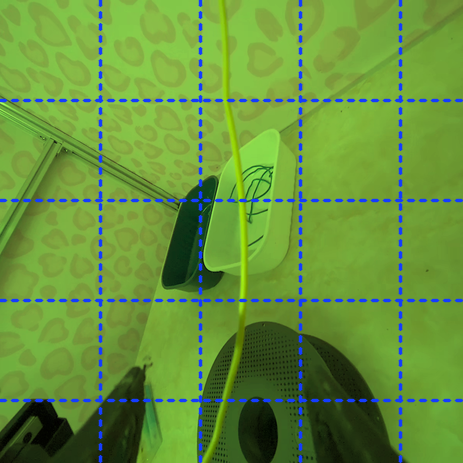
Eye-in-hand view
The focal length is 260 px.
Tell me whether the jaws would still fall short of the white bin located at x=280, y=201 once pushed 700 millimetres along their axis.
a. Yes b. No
b

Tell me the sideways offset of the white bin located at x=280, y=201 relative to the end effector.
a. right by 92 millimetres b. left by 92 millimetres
a

